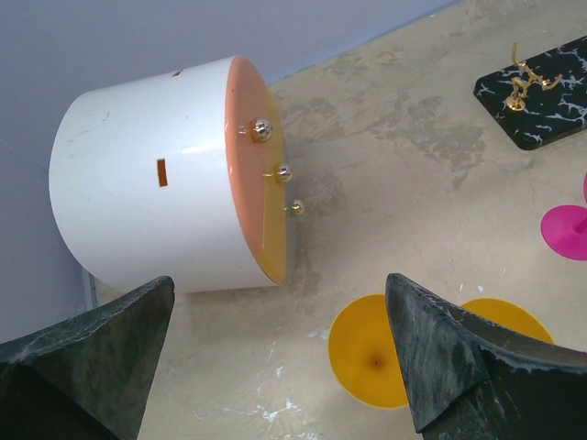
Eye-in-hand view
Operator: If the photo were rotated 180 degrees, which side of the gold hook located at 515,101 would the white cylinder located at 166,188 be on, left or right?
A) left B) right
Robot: B
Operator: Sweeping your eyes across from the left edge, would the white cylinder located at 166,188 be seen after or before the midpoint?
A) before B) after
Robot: A
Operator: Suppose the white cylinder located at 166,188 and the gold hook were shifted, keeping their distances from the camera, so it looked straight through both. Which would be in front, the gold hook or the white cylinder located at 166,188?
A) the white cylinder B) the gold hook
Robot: A
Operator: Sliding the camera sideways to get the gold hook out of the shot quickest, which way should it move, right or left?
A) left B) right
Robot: A
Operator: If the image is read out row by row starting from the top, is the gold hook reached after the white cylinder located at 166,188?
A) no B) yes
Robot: A
